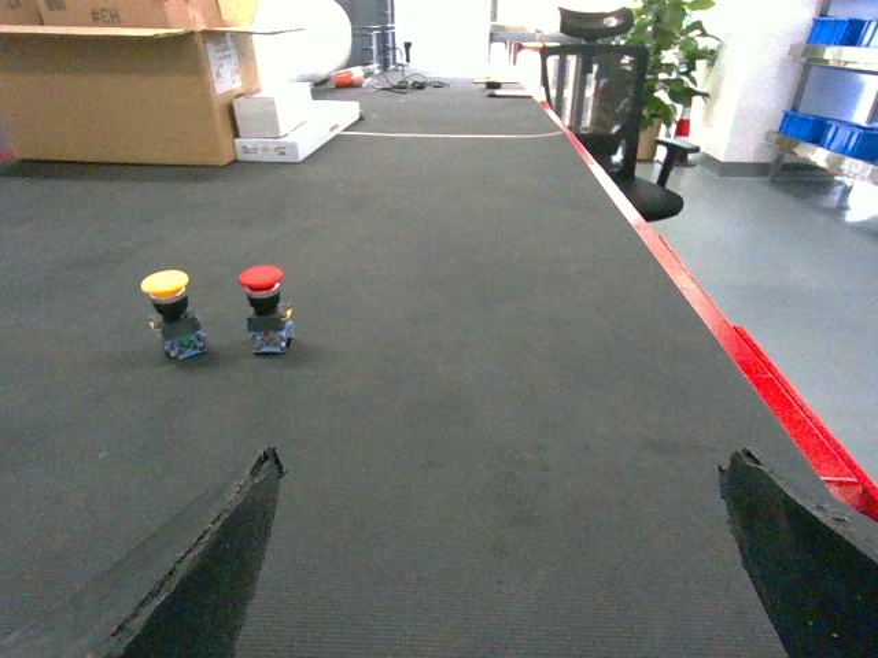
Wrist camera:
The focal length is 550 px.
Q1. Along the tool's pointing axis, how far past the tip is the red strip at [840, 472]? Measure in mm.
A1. 228 mm

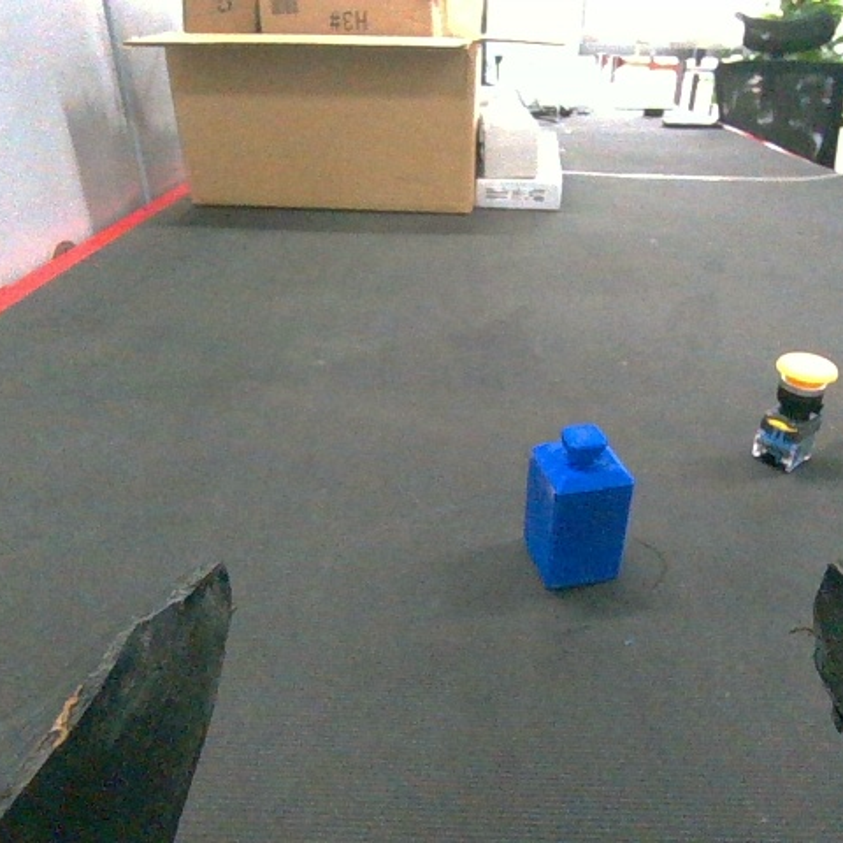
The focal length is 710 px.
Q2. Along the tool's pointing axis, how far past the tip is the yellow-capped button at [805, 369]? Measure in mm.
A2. 356 mm

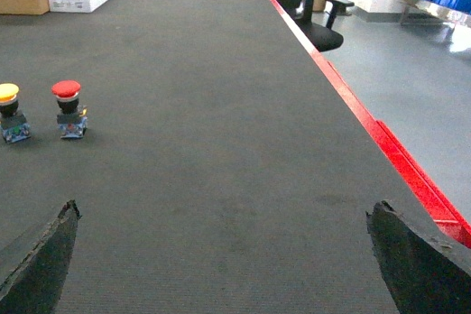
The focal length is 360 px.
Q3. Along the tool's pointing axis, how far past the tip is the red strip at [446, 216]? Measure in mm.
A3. 228 mm

